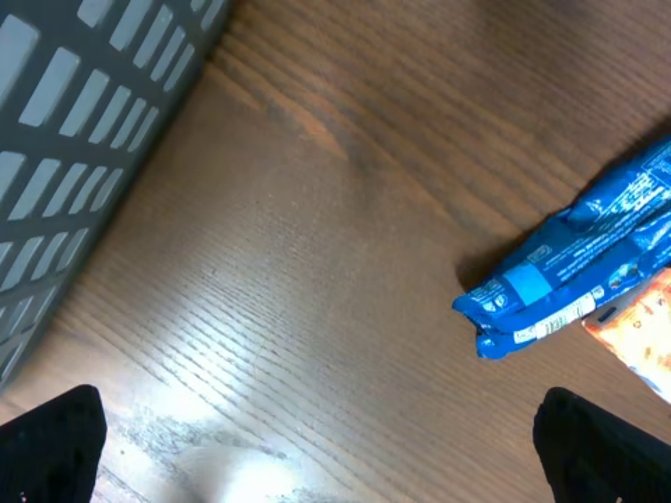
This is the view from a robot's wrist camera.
1. Where along the depth axis is the point at 448,99, counting from the camera, in centimetres? Digits only.
27.9
2. What's the distance to the point at 97,294 from the camera position, in centimetres? Digits only.
28.5
3. For the log: distance between the point at 624,295 and the point at 320,57, in centimetres? Digits only.
22.7
4. Need depth of the point at 320,57 from the camera. Answer in centimetres. Digits only.
27.7
5. What's the distance to the point at 457,148 from the camera position, in centimetres? Digits only.
28.1
6. Give me the depth of the point at 185,238. Answer in centimetres. Digits only.
28.4
